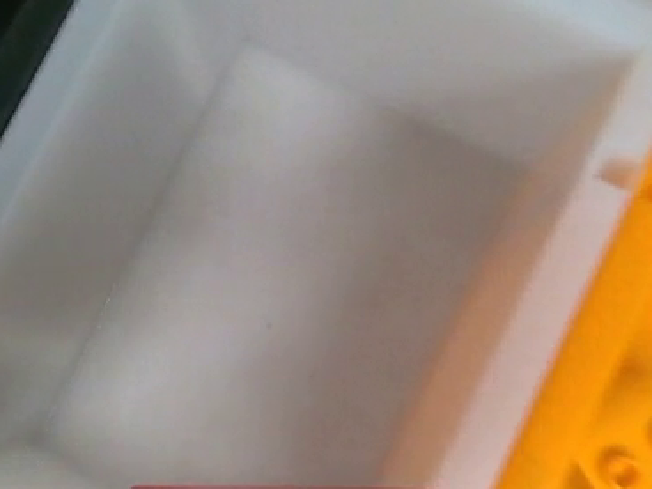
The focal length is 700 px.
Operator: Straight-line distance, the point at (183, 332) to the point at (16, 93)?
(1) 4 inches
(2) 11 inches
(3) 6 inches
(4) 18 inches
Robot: 1
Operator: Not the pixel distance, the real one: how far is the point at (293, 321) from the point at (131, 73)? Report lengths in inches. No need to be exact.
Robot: 3 inches
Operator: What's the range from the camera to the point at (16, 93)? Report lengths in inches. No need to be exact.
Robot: 6 inches
